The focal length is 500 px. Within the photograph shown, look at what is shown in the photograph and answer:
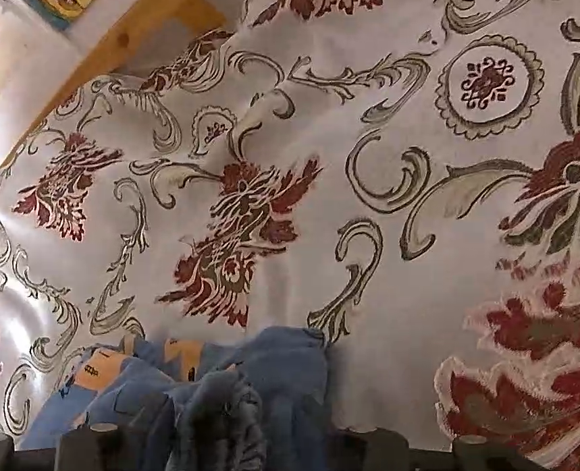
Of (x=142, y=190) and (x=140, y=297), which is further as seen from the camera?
(x=142, y=190)

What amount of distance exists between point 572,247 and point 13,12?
88.5 centimetres

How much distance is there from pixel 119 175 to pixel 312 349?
36.2 centimetres

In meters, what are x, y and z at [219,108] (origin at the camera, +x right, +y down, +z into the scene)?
(-0.067, -0.126, 0.483)

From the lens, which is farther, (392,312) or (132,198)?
(132,198)

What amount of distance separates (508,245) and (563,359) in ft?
0.150

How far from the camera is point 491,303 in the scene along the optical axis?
154mm

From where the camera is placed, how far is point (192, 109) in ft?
1.635

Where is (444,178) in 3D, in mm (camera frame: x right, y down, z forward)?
(75, -28, 236)

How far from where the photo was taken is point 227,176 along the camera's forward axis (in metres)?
0.437

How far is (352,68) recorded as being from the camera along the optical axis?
0.396 meters

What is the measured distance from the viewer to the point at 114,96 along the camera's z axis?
0.582 m

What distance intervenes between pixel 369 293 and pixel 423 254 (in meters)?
0.030

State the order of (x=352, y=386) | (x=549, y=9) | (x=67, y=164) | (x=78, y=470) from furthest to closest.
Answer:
(x=67, y=164) > (x=549, y=9) > (x=352, y=386) > (x=78, y=470)

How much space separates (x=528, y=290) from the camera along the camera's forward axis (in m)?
0.147

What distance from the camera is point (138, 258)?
1.548 ft

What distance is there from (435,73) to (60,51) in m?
0.702

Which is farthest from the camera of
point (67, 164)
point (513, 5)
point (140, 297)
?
point (67, 164)

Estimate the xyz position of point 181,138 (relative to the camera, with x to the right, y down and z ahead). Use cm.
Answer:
(-11.3, -10.4, 52.2)

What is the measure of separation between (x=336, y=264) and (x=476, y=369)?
12.1 centimetres

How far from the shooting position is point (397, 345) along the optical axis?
183 mm

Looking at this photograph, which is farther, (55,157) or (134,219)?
(55,157)

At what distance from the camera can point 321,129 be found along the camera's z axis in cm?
38.8
